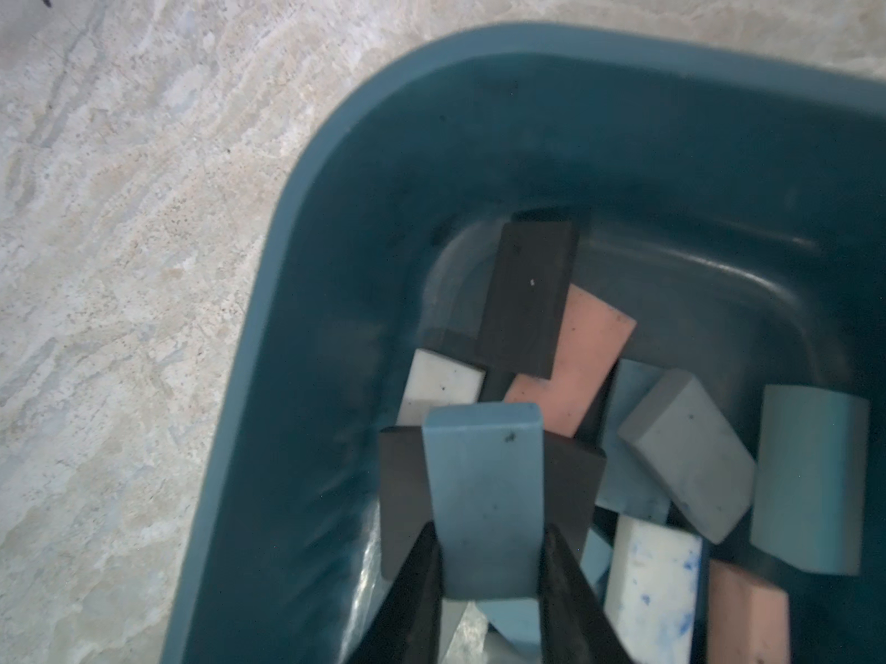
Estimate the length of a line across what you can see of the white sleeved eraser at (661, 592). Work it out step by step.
Physical span ~ 2.7 cm
Edges: (607, 586), (696, 597)
Span in the image = sqrt((696 - 607)**2 + (597 - 586)**2) = 90 px
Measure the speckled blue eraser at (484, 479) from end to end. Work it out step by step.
Physical span ~ 4.5 cm
Edges: (481, 403), (490, 598)
Span in the image = sqrt((490 - 481)**2 + (598 - 403)**2) = 195 px
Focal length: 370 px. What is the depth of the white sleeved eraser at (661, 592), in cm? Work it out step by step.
Distance = focal length * physical span / span in the image = 370 * 2.7 / 90 = 11.1 cm
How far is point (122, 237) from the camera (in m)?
0.16
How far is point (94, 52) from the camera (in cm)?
16.4
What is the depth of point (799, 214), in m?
0.09
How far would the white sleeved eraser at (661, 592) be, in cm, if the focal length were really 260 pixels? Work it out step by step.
Distance = focal length * physical span / span in the image = 260 * 2.7 / 90 = 7.8 cm
